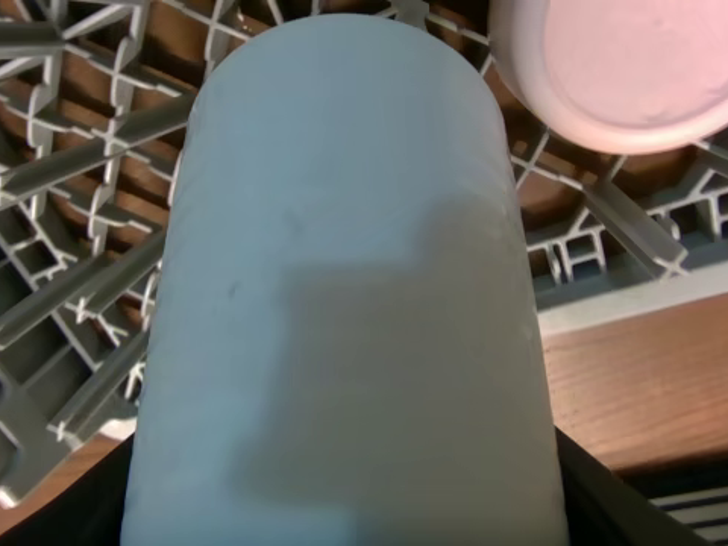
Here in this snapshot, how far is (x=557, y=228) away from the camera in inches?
9.63

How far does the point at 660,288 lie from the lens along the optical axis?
0.234 meters

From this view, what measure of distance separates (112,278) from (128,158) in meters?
0.082

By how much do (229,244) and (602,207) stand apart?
18.6cm

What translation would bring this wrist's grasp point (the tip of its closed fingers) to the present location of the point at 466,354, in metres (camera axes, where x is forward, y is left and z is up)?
(-0.029, -0.016, 0.024)

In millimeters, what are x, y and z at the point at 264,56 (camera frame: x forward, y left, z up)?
(82, 17, 36)

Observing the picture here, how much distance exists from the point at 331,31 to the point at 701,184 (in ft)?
0.688

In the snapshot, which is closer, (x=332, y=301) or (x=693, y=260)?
(x=332, y=301)

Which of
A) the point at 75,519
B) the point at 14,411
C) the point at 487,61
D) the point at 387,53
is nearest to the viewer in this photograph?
the point at 75,519

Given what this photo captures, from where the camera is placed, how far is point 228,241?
0.227 feet

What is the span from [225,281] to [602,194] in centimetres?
19.7

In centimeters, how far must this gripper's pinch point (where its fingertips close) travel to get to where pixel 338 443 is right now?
4.1

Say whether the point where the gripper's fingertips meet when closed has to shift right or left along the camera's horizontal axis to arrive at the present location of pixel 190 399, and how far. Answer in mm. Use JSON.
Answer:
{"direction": "left", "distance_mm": 20}

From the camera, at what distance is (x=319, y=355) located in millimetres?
61

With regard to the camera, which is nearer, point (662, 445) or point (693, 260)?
point (693, 260)

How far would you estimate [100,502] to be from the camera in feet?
0.210

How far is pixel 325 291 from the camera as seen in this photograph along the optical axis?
0.063 metres

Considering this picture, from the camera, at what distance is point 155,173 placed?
0.239 metres

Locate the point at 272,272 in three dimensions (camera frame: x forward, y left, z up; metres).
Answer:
(0.065, 0.012, 0.000)

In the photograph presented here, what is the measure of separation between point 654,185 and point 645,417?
0.151 m

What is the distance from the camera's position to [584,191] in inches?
8.95

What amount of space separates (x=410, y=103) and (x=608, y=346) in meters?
0.255

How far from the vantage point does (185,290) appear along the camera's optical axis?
0.072 m

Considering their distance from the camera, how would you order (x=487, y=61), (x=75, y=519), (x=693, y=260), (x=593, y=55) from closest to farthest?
1. (x=75, y=519)
2. (x=593, y=55)
3. (x=487, y=61)
4. (x=693, y=260)

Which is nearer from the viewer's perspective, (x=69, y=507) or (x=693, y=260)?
(x=69, y=507)

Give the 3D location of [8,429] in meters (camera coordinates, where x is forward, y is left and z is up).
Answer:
(0.255, 0.189, -0.084)

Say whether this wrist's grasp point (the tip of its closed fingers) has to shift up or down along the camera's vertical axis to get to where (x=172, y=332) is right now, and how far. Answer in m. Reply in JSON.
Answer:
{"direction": "up", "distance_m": 0.026}
